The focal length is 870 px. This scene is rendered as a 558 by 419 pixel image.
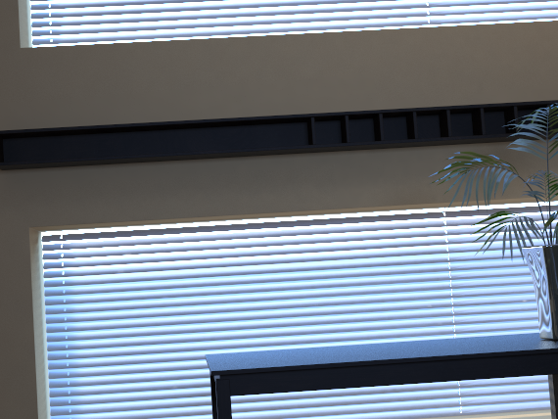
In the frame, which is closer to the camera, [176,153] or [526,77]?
[176,153]

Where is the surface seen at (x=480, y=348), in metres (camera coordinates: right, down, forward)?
(0.92, 0.64, 4.08)

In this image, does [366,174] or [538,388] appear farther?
[538,388]

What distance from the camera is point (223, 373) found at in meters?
3.69

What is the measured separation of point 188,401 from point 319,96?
217 cm

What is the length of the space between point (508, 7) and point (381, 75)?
1.20 metres

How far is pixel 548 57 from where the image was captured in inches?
228

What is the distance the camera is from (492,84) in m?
5.72

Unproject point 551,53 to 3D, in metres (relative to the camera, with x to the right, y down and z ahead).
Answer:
(1.75, -1.01, 5.79)

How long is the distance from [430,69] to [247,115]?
4.00ft

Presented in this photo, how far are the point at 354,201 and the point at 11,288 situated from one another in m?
2.22

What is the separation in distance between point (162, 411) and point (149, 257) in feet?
3.34

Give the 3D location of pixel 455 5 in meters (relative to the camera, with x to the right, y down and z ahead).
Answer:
(1.21, -1.40, 6.11)

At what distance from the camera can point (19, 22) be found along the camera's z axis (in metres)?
5.41

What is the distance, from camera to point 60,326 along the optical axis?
18.5 ft

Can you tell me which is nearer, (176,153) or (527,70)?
(176,153)

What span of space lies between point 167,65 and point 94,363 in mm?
2001

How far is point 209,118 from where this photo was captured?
216 inches

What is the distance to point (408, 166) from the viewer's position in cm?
561

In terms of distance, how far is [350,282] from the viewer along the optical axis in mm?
5862

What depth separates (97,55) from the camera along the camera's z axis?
5.45m
